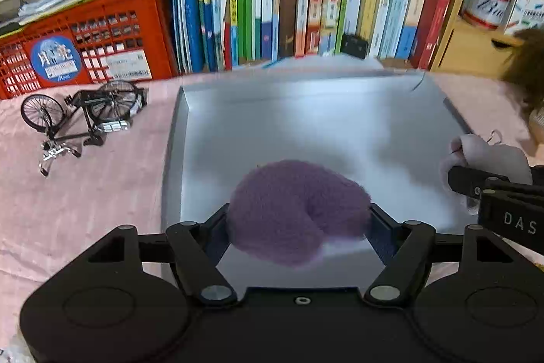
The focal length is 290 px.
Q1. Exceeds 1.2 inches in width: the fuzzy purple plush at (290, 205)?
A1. yep

